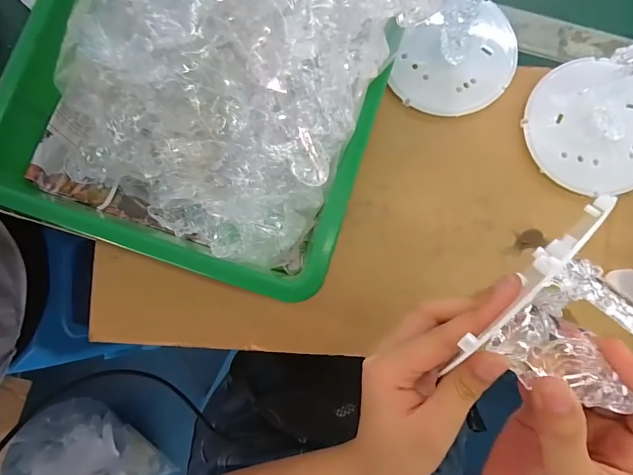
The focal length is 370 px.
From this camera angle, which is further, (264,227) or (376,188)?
(376,188)

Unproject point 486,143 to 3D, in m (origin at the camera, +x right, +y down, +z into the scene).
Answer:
(0.161, -0.090, 0.369)

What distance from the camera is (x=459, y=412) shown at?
0.633 ft

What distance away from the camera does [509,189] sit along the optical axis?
0.368 meters

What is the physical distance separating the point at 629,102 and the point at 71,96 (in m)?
0.489

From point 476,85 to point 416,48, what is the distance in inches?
2.62

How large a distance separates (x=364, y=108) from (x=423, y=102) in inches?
4.92

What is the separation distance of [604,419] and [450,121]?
261mm

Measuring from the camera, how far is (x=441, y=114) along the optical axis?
1.195 ft

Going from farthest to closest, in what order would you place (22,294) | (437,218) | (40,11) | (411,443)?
(22,294), (437,218), (40,11), (411,443)

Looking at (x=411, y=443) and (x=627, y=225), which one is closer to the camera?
(x=411, y=443)

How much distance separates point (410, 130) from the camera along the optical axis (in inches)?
14.16

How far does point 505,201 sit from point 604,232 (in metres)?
0.092

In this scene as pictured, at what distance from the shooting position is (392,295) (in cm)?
35.6

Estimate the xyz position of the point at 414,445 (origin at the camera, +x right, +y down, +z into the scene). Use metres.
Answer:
(0.050, 0.108, 0.198)

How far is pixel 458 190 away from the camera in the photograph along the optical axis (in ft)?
1.201

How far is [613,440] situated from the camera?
0.200m

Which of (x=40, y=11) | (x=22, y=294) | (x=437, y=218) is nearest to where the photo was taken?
(x=40, y=11)

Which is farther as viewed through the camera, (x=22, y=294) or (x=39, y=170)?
(x=22, y=294)

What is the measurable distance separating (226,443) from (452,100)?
45.2 cm

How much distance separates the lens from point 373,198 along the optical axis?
13.95 inches

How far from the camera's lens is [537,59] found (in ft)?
1.231

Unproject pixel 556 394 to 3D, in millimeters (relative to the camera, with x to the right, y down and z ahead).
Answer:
(109, 72, 180)
